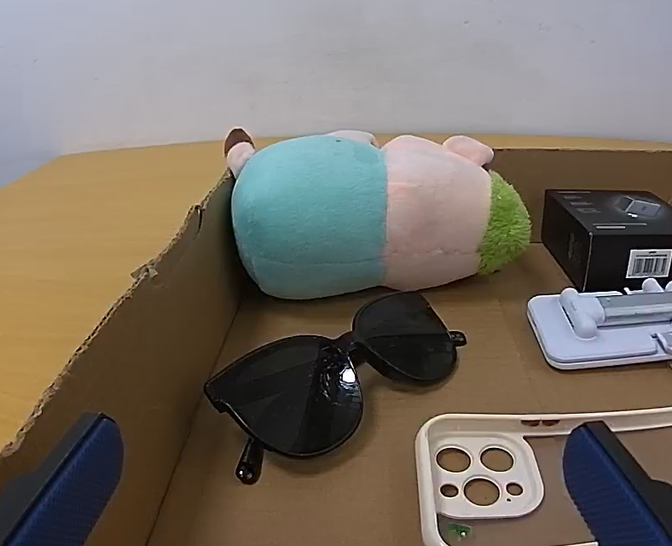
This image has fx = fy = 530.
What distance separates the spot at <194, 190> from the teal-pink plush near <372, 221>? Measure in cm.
Approx. 36.1cm
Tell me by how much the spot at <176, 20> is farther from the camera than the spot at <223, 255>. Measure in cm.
Approx. 48.3cm
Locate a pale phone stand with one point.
<619, 332>
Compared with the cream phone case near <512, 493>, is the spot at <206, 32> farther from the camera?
Yep
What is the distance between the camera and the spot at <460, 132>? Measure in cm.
Approx. 85.2cm
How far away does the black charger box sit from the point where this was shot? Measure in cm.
Approx. 30.0cm
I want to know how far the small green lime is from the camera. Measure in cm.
I don't see the small green lime anywhere in the frame.
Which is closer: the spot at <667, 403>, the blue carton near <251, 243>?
I can't answer that: there isn't a blue carton in the photo.
